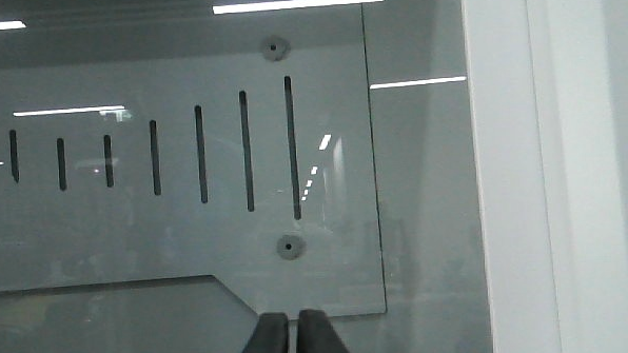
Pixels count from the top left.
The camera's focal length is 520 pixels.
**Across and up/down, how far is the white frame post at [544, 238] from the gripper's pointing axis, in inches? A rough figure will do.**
right 6 in / down 2 in

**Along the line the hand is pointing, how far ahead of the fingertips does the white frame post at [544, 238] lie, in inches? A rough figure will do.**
about 8 in

